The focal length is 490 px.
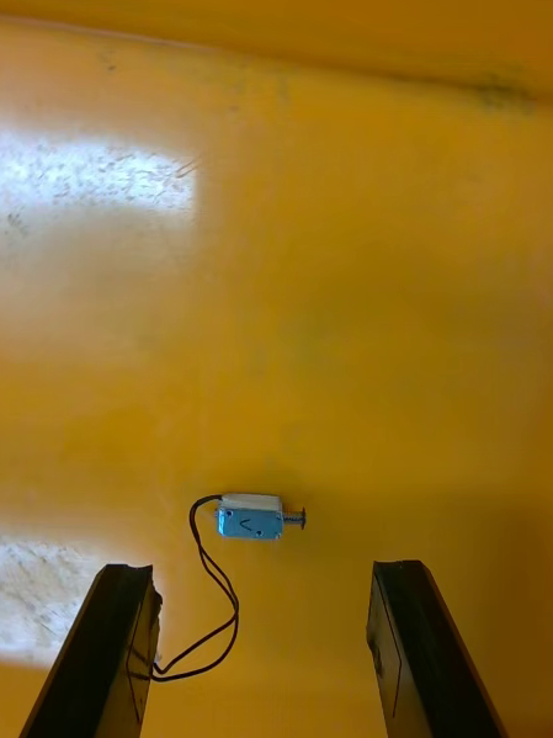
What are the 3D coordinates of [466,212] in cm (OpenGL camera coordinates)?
(5.9, 4.9, -14.9)

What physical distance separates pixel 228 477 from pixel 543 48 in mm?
162

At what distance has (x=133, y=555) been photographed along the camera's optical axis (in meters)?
0.169

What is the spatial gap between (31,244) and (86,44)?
0.201 ft

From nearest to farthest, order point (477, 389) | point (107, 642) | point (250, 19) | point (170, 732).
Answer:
point (107, 642) → point (250, 19) → point (477, 389) → point (170, 732)

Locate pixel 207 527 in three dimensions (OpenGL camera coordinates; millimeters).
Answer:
(-24, -55, -168)

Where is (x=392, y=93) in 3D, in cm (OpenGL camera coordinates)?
(3.5, 8.3, -14.2)

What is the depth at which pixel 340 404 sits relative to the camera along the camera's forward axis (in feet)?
0.526

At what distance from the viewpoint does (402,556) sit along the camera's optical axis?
17.1 centimetres

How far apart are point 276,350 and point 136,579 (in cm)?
8.2

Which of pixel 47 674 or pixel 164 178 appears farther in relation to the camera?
pixel 47 674

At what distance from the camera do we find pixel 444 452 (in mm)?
164

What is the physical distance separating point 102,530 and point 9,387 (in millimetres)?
58

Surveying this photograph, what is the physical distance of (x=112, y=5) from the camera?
0.133 metres

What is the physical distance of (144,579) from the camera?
0.096 m

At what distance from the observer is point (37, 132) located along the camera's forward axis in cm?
14.2

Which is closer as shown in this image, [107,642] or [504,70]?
[107,642]

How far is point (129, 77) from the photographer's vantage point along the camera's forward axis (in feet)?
0.457

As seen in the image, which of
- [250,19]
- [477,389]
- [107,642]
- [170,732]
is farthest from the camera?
[170,732]

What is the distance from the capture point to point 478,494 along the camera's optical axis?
0.168 meters

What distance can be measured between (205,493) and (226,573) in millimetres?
31

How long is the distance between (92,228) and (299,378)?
0.080m

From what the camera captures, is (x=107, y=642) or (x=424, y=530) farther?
(x=424, y=530)
